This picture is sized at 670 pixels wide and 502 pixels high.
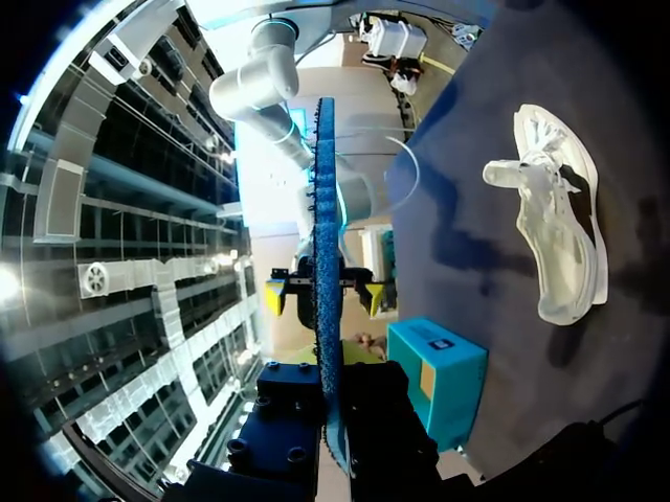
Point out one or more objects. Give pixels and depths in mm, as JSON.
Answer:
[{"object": "insole", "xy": [325, 261], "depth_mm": 73}]

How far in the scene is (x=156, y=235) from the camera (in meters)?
4.08

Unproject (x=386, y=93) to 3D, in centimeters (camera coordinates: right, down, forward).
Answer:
(67.6, -204.8, 217.1)

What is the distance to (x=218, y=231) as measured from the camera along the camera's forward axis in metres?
6.50

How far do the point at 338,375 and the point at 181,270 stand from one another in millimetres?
5743

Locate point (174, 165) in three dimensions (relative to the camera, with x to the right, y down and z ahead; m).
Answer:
(-4.122, -2.360, 4.311)

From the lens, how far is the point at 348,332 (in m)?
2.45

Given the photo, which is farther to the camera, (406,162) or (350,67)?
(350,67)

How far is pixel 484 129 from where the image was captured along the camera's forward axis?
314mm

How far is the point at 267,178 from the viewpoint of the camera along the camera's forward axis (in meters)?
1.82

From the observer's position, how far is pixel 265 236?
2.34 meters

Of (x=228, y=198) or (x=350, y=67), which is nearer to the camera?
(x=350, y=67)

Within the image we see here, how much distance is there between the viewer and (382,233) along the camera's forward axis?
2.00m

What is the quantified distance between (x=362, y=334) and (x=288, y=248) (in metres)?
1.26

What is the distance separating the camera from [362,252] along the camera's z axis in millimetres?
2356

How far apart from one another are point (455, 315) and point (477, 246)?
0.21 m

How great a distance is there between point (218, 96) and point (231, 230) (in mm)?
7416

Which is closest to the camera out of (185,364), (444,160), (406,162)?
(444,160)
